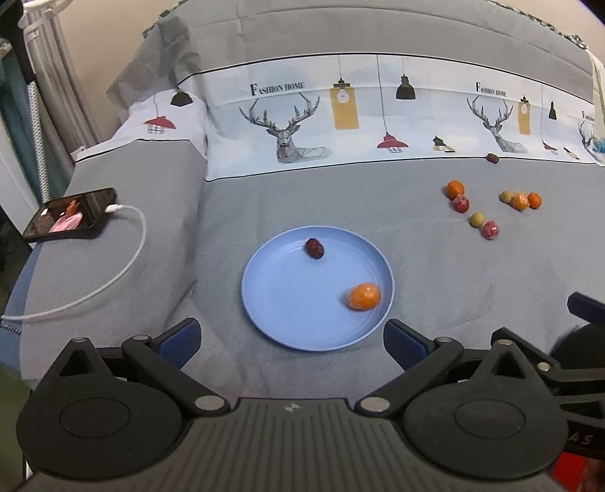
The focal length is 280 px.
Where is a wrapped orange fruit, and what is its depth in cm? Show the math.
Pixel: (364, 296)
Opposite edges: (347, 297), (381, 295)
Apparent size = sqrt((381 - 347)^2 + (297 - 295)^2) = 34 px
Real size ≈ 4.3 cm
Distance from the camera = focal length * real size / apparent size = 280 * 4.3 / 34 = 35.4 cm
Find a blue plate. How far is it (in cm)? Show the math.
Pixel: (287, 303)
Opposite edges: (240, 288), (394, 288)
Apparent size = 394 - 240 = 154 px
Real size ≈ 19.8 cm
Distance from the camera = focal length * real size / apparent size = 280 * 19.8 / 154 = 36.0 cm
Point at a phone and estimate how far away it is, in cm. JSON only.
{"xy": [70, 220], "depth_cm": 26.2}
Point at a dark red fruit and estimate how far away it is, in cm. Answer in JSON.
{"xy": [315, 248], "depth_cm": 40.4}
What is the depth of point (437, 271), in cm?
37.8
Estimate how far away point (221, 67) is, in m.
0.531
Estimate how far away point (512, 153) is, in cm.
57.4
